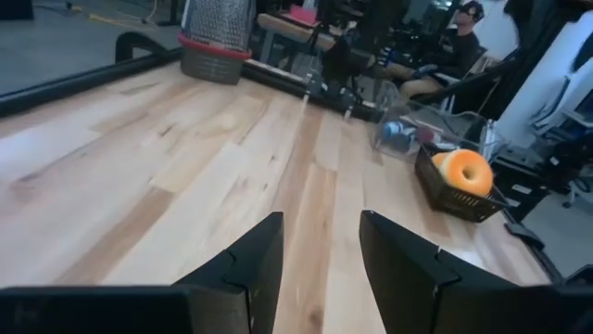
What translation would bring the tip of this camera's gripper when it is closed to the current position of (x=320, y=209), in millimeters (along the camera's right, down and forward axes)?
(18, 31, 276)

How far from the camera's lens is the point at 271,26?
191.5cm

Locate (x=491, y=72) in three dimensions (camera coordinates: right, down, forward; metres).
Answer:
(0.426, -0.215, 0.656)

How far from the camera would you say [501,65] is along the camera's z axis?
0.646 m

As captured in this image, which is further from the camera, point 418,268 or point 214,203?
point 214,203

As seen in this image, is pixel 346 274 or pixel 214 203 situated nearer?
pixel 346 274

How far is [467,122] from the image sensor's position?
71.4 cm

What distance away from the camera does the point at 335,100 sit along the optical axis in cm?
72.6

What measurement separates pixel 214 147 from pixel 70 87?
0.739ft

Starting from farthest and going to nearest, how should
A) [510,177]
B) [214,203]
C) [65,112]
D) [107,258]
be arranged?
[510,177], [65,112], [214,203], [107,258]

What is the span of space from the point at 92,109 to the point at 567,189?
102.8cm

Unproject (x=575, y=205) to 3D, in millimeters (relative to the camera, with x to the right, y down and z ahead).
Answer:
(3035, 386, 3248)

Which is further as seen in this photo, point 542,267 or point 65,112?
point 542,267

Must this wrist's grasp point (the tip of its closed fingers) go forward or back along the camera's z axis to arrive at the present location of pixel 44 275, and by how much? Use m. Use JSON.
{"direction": "forward", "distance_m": 0.105}

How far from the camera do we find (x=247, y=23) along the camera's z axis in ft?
2.014

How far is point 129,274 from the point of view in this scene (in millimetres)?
235

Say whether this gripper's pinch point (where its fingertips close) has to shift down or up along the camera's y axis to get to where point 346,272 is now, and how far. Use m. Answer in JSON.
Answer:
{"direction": "down", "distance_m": 0.087}

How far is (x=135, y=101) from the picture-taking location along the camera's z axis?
1.549 feet

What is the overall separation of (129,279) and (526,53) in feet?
2.613

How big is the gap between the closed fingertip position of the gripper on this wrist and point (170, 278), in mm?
189

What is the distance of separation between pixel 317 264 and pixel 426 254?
248 millimetres

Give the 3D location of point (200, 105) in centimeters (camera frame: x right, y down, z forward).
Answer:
(-17.4, -11.5, 53.3)

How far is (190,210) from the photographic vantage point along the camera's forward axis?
31.4 centimetres

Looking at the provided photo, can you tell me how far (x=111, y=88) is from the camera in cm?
48.2

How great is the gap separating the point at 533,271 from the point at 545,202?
11.390 feet

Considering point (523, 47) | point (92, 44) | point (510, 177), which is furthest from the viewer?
point (92, 44)

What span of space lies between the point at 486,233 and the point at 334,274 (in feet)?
1.002
